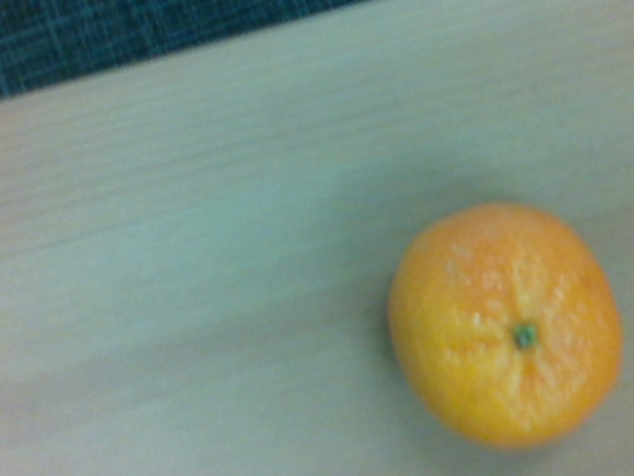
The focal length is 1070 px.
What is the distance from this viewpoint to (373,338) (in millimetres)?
271

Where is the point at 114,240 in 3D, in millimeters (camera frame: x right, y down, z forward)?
(-51, 1, 273)

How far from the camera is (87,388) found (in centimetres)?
27.0

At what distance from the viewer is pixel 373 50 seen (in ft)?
0.911

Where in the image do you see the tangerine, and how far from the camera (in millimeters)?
[505, 325], 237 millimeters

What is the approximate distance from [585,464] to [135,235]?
0.125 meters

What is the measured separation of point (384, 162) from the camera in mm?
275

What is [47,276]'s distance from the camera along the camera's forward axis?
10.71 inches

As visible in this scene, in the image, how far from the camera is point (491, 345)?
237 millimetres

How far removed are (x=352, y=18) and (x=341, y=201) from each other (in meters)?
0.049

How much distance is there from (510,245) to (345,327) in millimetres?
51

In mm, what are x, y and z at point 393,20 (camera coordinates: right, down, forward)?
(20, -57, 279)

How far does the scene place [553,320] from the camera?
0.238 meters

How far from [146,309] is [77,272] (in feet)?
0.065

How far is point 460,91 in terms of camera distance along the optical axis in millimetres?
277
